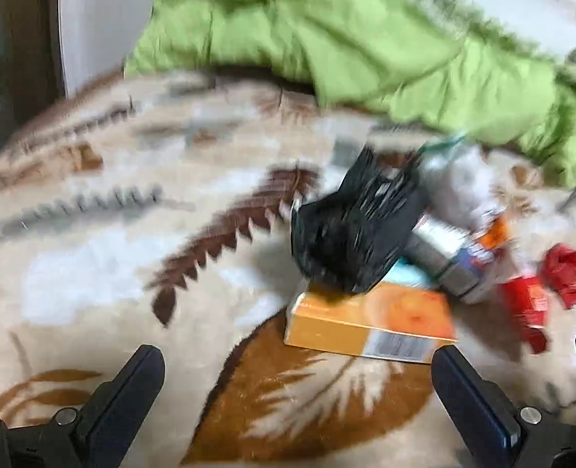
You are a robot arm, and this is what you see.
Is it more than 3 in from the camera to the spot at pixel (369,398)? Yes or no?
=> yes
Is it more than 14 in from the camera to the spot at pixel (409,409)? Yes or no?
=> no
Is it more than 4.3 in from the camera to the spot at pixel (476,273)? Yes or no?
=> yes
